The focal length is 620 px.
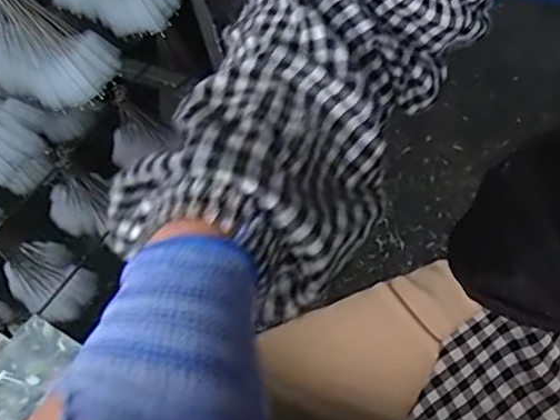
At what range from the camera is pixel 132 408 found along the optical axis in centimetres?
17.9

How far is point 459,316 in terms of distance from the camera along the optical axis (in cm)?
47.9

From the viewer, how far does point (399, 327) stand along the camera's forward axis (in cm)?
49.7

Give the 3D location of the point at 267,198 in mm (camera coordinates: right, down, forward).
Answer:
(-4, -5, 232)

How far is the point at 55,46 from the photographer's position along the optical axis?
73.9cm

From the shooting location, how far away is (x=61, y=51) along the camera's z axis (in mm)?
741

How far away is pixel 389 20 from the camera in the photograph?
333 millimetres

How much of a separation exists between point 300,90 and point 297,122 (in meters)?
0.023

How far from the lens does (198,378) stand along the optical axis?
18.5 cm

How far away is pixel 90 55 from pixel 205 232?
60.1 centimetres

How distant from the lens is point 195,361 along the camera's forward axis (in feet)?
0.614

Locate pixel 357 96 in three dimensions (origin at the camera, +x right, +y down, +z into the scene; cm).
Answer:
(3.7, -5.4, 28.9)

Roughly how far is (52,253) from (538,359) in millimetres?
832

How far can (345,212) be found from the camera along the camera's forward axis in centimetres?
27.2

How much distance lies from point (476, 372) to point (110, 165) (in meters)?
0.908

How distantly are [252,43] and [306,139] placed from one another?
0.059 metres

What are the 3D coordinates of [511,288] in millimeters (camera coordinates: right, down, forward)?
(165, 55, 436)
